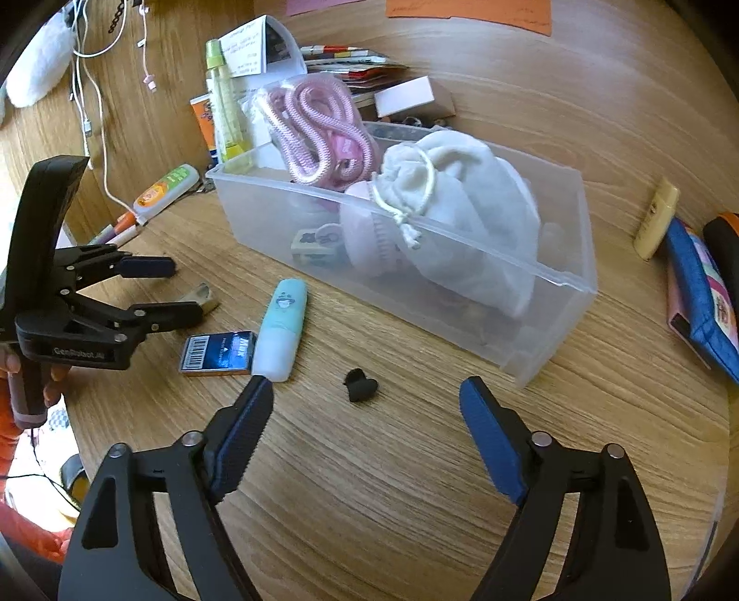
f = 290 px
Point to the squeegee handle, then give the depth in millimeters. I don't see the squeegee handle anywhere in the frame.
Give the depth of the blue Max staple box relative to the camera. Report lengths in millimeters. That's 153 mm.
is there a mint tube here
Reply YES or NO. YES.
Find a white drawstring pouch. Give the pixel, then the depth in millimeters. <467, 213>, 112 mm
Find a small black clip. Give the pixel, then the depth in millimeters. <360, 383>, 138 mm
